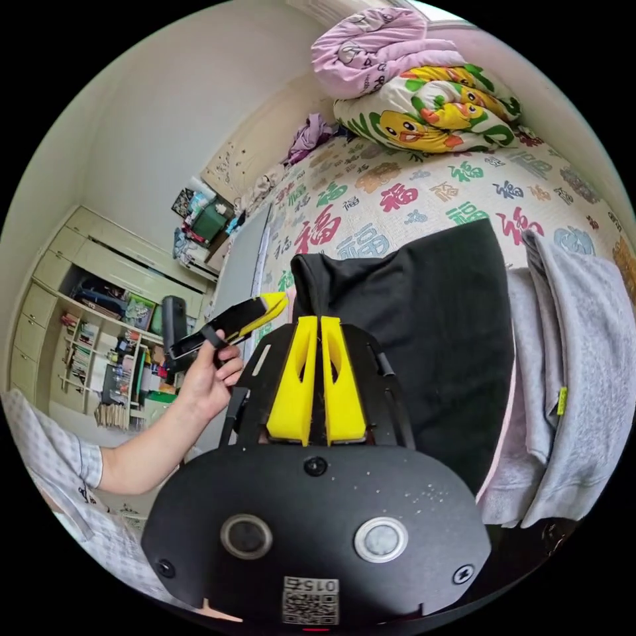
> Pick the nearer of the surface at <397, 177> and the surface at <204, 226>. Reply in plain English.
Between the surface at <397, 177> and the surface at <204, 226>, the one closer to the camera is the surface at <397, 177>.
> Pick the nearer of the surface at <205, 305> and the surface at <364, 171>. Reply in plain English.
Between the surface at <205, 305> and the surface at <364, 171>, the one closer to the camera is the surface at <364, 171>.
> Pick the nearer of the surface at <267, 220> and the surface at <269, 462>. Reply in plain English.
Between the surface at <267, 220> and the surface at <269, 462>, the one closer to the camera is the surface at <269, 462>.
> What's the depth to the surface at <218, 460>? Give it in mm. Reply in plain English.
In this image, the depth of the surface at <218, 460> is roughly 44 mm.
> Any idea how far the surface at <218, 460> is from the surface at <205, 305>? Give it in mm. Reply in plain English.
The 3D distance between the surface at <218, 460> and the surface at <205, 305> comes to 3349 mm.
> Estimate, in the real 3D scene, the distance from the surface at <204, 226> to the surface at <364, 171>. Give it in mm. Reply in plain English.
The vector from the surface at <204, 226> to the surface at <364, 171> has a length of 1999 mm.
